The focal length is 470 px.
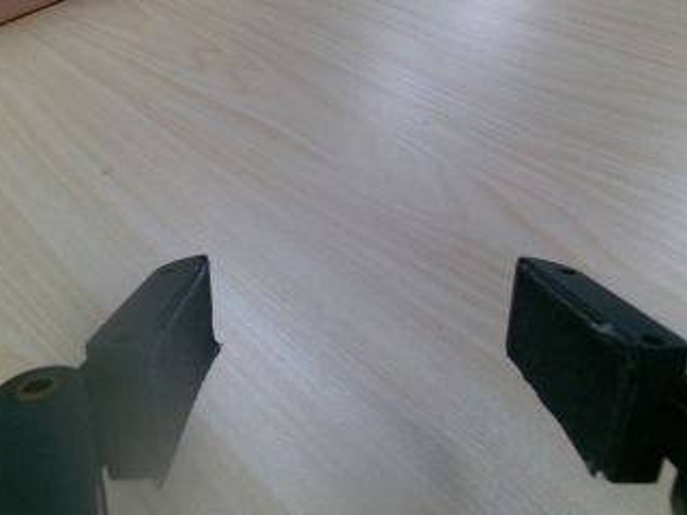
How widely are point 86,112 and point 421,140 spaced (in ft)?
0.61

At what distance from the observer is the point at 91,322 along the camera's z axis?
0.564 feet

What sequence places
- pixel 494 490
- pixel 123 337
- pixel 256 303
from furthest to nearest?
pixel 256 303
pixel 494 490
pixel 123 337

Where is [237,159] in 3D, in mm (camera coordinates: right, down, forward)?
(-52, -48, 227)

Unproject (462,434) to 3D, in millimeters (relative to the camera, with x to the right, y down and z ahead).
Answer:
(37, 55, 146)

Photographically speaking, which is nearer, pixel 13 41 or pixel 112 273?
pixel 112 273

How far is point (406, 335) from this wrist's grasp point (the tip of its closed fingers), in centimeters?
6.2

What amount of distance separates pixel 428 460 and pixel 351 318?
0.05 meters

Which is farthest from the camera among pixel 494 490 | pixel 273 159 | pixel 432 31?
pixel 432 31

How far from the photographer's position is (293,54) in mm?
285

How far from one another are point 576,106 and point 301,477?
0.732 feet

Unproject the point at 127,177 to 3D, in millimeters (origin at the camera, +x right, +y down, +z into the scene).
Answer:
(-105, -39, 221)

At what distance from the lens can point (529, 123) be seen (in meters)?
0.24

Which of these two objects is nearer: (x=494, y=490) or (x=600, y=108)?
(x=494, y=490)

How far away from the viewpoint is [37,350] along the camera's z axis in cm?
16.5

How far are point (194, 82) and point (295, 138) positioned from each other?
0.08 meters

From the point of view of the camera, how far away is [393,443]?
0.14 metres

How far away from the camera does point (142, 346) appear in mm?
67

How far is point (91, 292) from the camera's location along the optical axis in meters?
0.18

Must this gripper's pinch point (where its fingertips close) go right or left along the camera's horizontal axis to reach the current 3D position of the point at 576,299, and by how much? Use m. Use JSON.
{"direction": "right", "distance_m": 0.037}

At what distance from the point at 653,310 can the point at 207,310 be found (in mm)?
160

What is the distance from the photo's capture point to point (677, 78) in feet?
0.85

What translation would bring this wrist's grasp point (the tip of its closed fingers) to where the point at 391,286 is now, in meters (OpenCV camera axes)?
(0.015, 0.005, 0.068)

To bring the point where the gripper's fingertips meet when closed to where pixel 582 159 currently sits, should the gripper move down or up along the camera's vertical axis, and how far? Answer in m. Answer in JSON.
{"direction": "up", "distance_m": 0.052}

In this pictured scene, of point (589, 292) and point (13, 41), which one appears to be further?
point (13, 41)

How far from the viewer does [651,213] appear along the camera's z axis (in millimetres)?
200

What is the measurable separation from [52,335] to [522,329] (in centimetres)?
16.3
